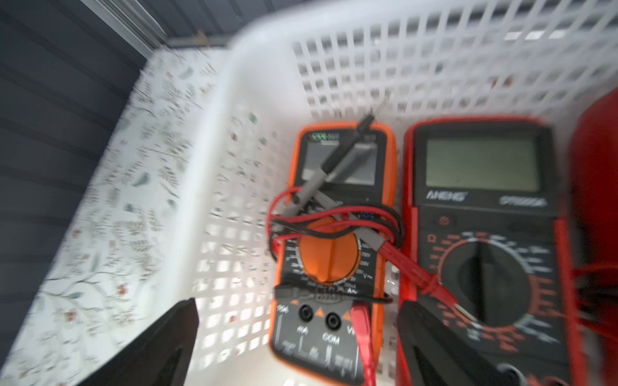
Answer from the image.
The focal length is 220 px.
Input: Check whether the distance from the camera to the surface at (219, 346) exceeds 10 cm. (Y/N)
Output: Y.
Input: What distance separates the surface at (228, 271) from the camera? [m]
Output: 0.167 m.
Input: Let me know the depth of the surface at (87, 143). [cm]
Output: 34.4 cm.
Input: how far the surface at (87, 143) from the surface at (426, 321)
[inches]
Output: 18.9 in.
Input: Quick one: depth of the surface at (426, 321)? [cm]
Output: 7.9 cm.
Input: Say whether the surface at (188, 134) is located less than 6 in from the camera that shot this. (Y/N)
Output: N.
